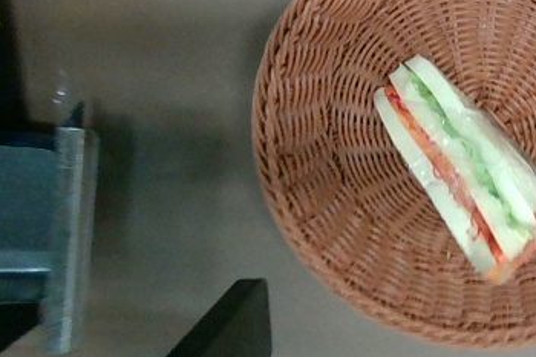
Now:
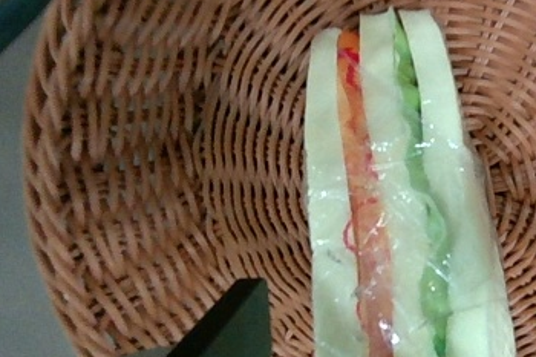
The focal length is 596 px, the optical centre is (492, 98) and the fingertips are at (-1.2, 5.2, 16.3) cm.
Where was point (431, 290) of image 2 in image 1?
[479, 174]
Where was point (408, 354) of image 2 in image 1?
[482, 203]
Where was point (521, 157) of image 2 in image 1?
[515, 99]
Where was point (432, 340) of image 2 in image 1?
[489, 192]
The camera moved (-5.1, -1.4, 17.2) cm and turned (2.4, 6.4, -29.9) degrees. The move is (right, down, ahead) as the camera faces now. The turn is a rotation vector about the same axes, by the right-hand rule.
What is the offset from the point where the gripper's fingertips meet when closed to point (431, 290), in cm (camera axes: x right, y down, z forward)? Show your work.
In image 1: (479, 174)
Lens distortion: small
Without the rotation = (479, 174) rotated by (-2.4, -6.4, 29.9) degrees = (371, 165)
Parallax in y = 165 − 290 = -125 px
Pixels from centre = 165 − 98 = 67 px
Depth = (focal length × move down − pixels from centre × move ahead) / parallax = (596 × (-1.4) − 67 × 17.2) / (-125) = (-834.4 − 1152.4) / (-125) = -1986.8 / (-125) = 15.9 cm
Right of the camera = (x − centre x) × depth / focal length = (431 − 492) × 15.9 / 596 = -1.6 cm
Down from the camera = (y − centre y) × depth / focal length = (290 − 98) × 15.9 / 596 = 5.1 cm
From the fingertips = (right, down, depth) − fingertips = (-1.6, 5.1, 15.9) − (-1.2, 5.2, 16.3) = (-0.4, -0.1, -0.4) cm
Would the fingertips close on that exact spot? yes
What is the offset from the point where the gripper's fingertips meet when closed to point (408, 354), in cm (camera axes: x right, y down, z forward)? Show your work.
In image 1: (482, 203)
Lens distortion: small
Without the rotation = (482, 203) rotated by (-2.4, -6.4, 29.9) degrees = (359, 193)
Parallax in y = 193 − 354 = -161 px
Pixels from centre = 193 − 98 = 95 px
Depth = (focal length × move down − pixels from centre × move ahead) / parallax = (596 × (-1.4) − 95 × 17.2) / (-161) = (-834.4 − 1634) / (-161) = -2468.4 / (-161) = 15.3 cm
Right of the camera = (x − centre x) × depth / focal length = (408 − 492) × 15.3 / 596 = -2.2 cm
Down from the camera = (y − centre y) × depth / focal length = (354 − 98) × 15.3 / 596 = 6.6 cm
From the fingertips = (right, down, depth) − fingertips = (-2.2, 6.6, 15.3) − (-1.2, 5.2, 16.3) = (-1.0, 1.4, -1.0) cm
Would the fingertips close on that exact spot? maybe
